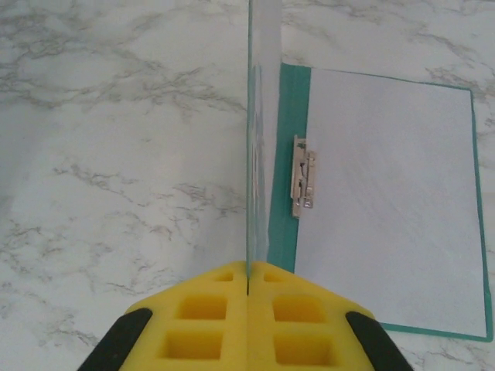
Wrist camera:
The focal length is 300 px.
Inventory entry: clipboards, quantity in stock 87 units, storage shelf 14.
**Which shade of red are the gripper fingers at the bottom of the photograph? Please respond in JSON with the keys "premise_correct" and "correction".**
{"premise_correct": false, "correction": "The gripper fingers are yellow, not red."}

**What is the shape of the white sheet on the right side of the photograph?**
Roughly rectangular

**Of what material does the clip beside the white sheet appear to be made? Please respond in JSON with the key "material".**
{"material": "metal"}

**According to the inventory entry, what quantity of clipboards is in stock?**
87 units

**Okay, and how long is the metal clip near column 303, row 176, in cm? Format: JSON**
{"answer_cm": 9.0}

**need width of the metal clip near column 303, row 176
Give it in cm. Format: JSON**
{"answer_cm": 2.7}

